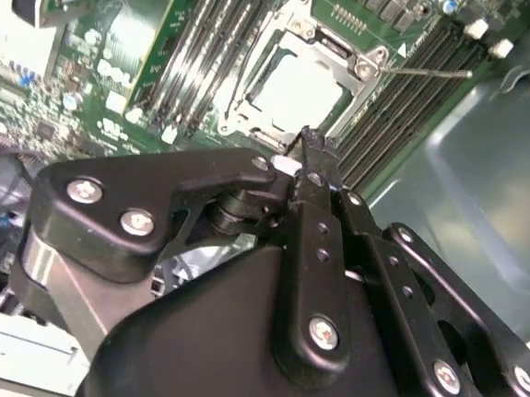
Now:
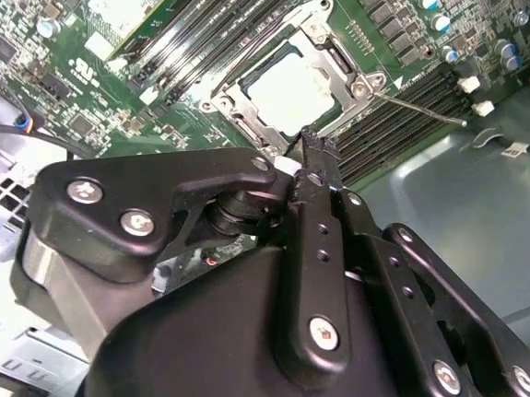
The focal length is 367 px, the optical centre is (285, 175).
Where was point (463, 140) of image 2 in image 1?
[490, 88]
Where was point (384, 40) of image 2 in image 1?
[374, 13]
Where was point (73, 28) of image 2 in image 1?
[92, 94]
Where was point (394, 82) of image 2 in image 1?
[398, 51]
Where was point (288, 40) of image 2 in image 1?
[278, 45]
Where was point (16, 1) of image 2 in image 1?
[42, 87]
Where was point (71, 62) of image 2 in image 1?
[99, 124]
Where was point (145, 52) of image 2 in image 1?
[156, 97]
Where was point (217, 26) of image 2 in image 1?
[210, 53]
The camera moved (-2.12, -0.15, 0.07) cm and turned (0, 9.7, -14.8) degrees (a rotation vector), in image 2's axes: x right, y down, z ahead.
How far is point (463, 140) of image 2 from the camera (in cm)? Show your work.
In image 1: (490, 88)
Lens distortion: small
Without the rotation = (490, 88) rotated by (0, -9.7, 14.8) degrees = (429, 138)
Disparity in x = 429 - 463 = -34 px
Pixels from centre = 429 - 285 = 144 px
Depth = (focal length * move right - pixels from centre * move ahead) / disparity = (367 * (-2.12) - 144 * 0.07) / (-34) = (-778.04 - 10.08) / (-34) = -788.12 / (-34) = 23.2 cm
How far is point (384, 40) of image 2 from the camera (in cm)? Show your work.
In image 1: (374, 13)
Lens distortion: small
Without the rotation = (374, 13) rotated by (0, -9.7, 14.8) degrees = (348, 38)
Disparity in x = 348 - 384 = -36 px
Pixels from centre = 348 - 285 = 63 px
Depth = (focal length * move right - pixels from centre * move ahead) / disparity = (367 * (-2.12) - 63 * 0.07) / (-36) = (-778.04 - 4.41) / (-36) = -782.45 / (-36) = 21.7 cm
